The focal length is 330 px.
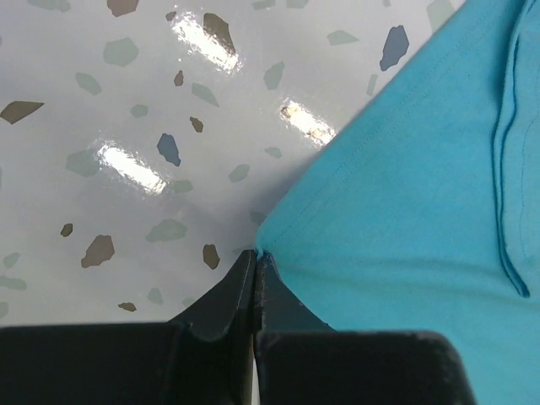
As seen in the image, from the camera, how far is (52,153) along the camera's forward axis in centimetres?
15.0

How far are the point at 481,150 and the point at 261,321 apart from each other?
0.533 ft

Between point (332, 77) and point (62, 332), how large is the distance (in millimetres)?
154

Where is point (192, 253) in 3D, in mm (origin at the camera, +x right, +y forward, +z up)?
(-43, 170, -25)

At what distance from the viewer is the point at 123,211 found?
160mm

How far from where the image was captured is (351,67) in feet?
0.52

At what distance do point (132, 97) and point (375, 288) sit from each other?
161mm

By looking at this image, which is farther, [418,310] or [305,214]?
[418,310]

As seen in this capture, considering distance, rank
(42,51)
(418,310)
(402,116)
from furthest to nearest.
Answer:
(418,310), (402,116), (42,51)

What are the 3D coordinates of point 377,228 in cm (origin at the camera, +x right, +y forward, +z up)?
(5.5, 17.9, -1.3)

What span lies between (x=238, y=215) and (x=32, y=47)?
11.6cm

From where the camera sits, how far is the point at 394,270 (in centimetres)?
18.5

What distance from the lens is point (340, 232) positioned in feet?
0.58

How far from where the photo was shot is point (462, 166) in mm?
177

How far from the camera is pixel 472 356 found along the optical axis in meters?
0.21

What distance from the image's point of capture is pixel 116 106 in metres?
0.15

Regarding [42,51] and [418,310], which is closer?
[42,51]

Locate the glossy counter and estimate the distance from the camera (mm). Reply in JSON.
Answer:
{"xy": [76, 194], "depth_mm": 156}
